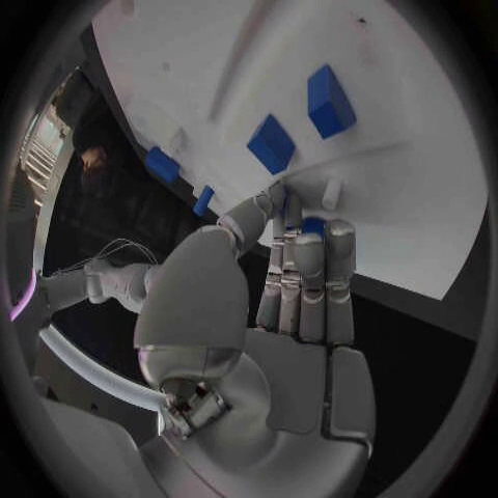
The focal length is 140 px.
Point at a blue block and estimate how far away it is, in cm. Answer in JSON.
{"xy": [270, 142], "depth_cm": 6.0}
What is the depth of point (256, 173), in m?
0.126
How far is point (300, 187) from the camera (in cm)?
10.9
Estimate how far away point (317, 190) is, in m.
0.099
